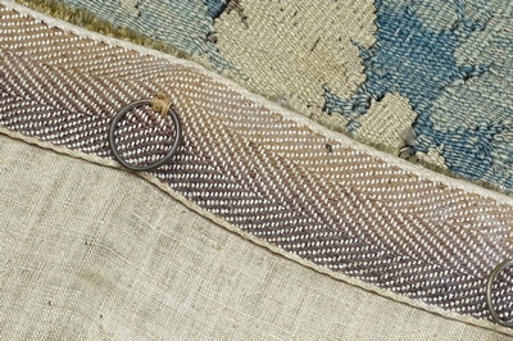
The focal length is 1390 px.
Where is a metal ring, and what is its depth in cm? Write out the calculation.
Location: (151, 164)
Endpoints: (109, 135), (180, 144)
Size in pixels = √((180 − 109)² + (144 − 135)²) = 72 px
Physical size ≈ 2.4 cm
Distance = focal length × physical size / size in pixels = 1390 × 2.4 / 72 = 46.3 cm
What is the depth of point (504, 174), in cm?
48.1
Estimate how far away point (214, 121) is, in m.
0.469
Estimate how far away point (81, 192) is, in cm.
47.1
